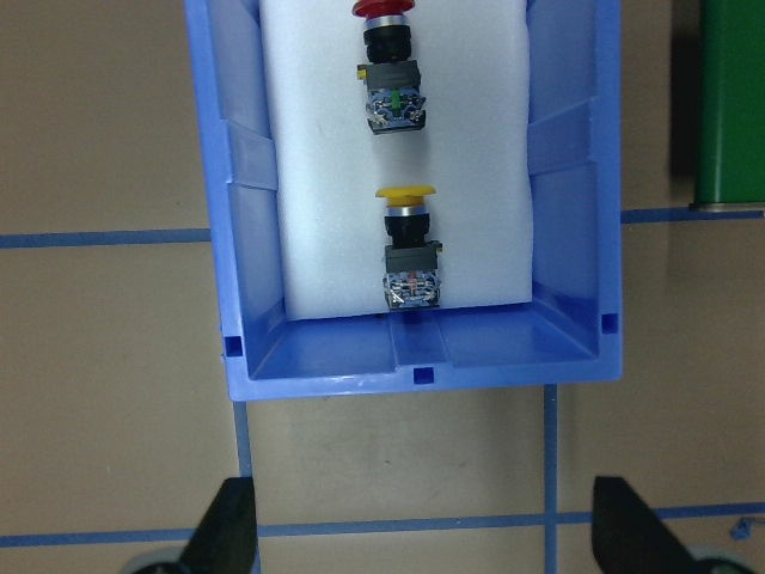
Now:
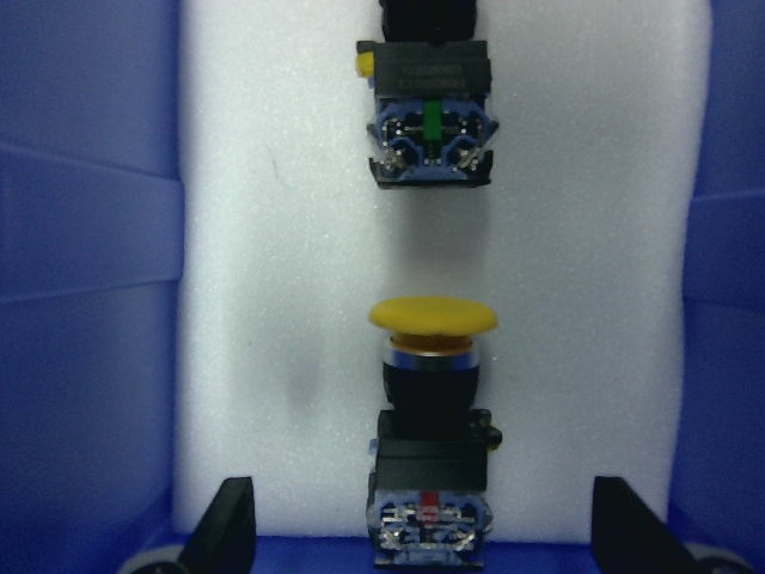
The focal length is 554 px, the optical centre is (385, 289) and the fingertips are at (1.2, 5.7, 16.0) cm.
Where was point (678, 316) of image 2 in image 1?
[527, 185]
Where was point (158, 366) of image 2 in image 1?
[275, 232]
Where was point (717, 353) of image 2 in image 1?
[544, 198]
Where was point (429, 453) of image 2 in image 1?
[410, 254]
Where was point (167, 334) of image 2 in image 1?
[275, 218]
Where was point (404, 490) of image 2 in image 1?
[400, 272]
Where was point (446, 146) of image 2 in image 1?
[403, 110]
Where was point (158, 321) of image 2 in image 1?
[273, 209]
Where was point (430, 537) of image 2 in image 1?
[414, 293]
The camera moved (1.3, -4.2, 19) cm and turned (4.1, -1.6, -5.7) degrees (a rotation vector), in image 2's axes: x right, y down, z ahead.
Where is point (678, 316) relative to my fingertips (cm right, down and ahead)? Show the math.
Match in image 1: (527, 185)
Lens distortion: small
With the camera's turn undone = (527, 185) rotated by (-4.1, 1.6, 5.7) degrees = (550, 240)
Parallax in x = 550 - 678 = -128 px
Pixels from centre = 550 - 385 = 165 px
Depth = (focal length * move right - pixels from centre * move ahead) / parallax = (554 * 1.3 - 165 * 19) / (-128) = (720.2 - 3135) / (-128) = -2414.8 / (-128) = 18.9 cm
Right of the camera = (x - centre x) * depth / focal length = (678 - 385) * 18.9 / 554 = 10.0 cm
Down from the camera = (y - centre y) * depth / focal length = (316 - 289) * 18.9 / 554 = 0.9 cm
From the fingertips = (right, down, depth) - fingertips = (10.0, 0.9, 18.9) - (1.2, 5.7, 16.0) = (8.8, -4.8, 2.9) cm
Would closing now pinch that exact spot? no
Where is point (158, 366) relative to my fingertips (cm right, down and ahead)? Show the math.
Match in image 1: (275, 232)
Lens distortion: small
With the camera's turn undone = (275, 232) rotated by (-4.1, 1.6, 5.7) degrees = (296, 262)
Parallax in x = 296 - 158 = 138 px
Pixels from centre = 296 - 385 = -89 px
Depth = (focal length * move right - pixels from centre * move ahead) / parallax = (554 * 1.3 - (-89) * 19) / 138 = (720.2 - (-1691)) / 138 = 2411.2 / 138 = 17.5 cm
Right of the camera = (x - centre x) * depth / focal length = (158 - 385) * 17.5 / 554 = -7.2 cm
Down from the camera = (y - centre y) * depth / focal length = (366 - 289) * 17.5 / 554 = 2.4 cm
From the fingertips = (right, down, depth) - fingertips = (-7.2, 2.4, 17.5) - (1.2, 5.7, 16.0) = (-8.4, -3.3, 1.5) cm
Would closing now pinch that exact spot? no
